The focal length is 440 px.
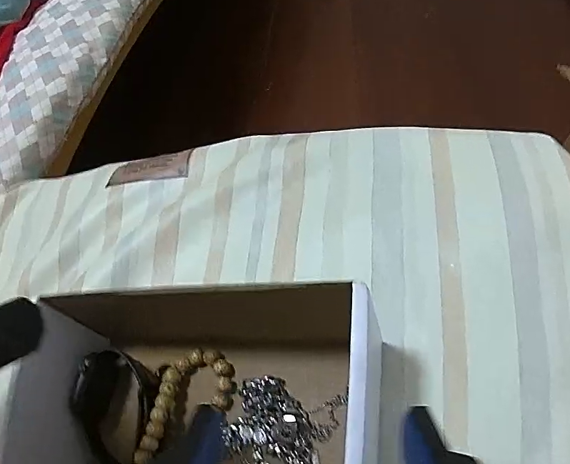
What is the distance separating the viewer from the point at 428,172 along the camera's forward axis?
0.262m

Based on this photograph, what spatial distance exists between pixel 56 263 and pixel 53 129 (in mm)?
282

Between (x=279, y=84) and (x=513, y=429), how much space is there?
3.411ft

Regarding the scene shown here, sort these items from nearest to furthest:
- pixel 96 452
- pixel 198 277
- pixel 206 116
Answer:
pixel 96 452
pixel 198 277
pixel 206 116

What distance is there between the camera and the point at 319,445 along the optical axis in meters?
0.197

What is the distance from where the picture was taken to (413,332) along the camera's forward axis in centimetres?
21.6

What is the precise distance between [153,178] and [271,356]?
17.8 cm

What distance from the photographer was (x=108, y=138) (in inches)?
46.65

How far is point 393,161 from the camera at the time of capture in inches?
10.86

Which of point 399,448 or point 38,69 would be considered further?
point 38,69

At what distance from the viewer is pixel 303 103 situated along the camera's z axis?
1027 millimetres

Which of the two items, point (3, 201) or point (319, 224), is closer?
point (319, 224)

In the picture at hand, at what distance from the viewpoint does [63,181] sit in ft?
1.265

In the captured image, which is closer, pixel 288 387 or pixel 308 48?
pixel 288 387

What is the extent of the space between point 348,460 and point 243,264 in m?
0.159

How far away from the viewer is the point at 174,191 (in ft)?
1.038

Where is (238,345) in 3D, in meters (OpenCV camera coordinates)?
(-0.026, 0.062, 0.237)

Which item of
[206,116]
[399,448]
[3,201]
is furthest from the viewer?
[206,116]

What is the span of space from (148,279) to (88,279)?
2.09 inches

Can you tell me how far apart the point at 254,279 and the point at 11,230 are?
0.904 feet

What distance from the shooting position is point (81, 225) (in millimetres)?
329

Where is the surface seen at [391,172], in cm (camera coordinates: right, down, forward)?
(6.6, -3.8, 27.1)

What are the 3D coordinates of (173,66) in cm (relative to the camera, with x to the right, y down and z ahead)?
(-34.8, -52.7, 129.2)
